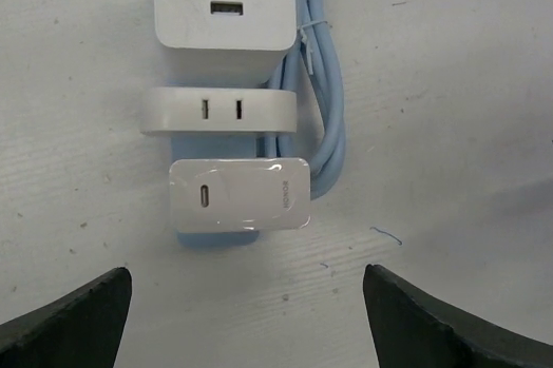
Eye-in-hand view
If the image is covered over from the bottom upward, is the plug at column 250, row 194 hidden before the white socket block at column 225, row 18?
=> yes
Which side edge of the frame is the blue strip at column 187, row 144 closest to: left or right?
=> left
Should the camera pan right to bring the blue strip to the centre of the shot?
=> no
